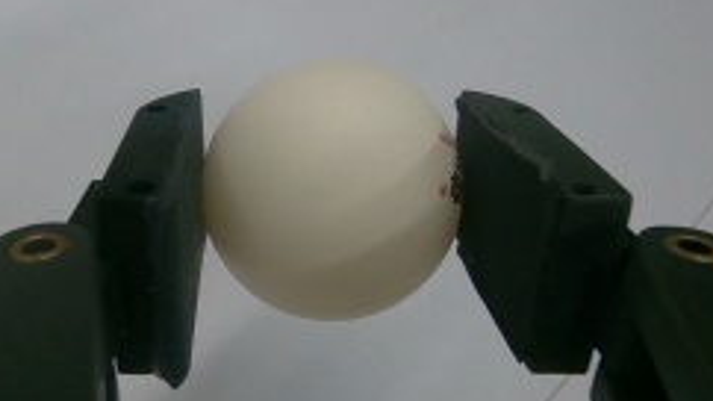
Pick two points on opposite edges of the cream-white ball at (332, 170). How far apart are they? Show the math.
Actual span ≈ 4.5 cm
Endpoints: (332, 63), (332, 319)
Apparent span = 319 - 63 = 256 px
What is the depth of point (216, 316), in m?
0.166
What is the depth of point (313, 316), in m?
0.116
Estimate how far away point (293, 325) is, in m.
0.170
